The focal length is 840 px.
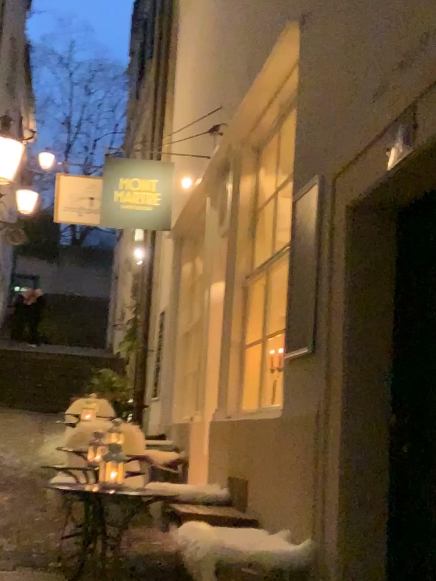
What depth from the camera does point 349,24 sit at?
3425 mm

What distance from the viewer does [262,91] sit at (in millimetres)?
4640

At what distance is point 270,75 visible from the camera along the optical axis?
14.9 feet

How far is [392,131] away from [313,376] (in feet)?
3.57

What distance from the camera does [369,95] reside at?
3114 millimetres

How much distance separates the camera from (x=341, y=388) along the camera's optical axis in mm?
3254

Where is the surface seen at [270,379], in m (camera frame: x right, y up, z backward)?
(0.25, -0.43, -4.01)

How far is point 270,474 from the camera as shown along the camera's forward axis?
3849mm

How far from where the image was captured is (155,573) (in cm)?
464

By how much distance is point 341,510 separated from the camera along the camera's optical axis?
3171mm

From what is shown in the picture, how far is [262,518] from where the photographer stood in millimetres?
3857

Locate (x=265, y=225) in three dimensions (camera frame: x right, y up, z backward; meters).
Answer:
(0.24, 0.33, -4.34)

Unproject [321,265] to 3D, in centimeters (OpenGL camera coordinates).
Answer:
(41, 10, -342)
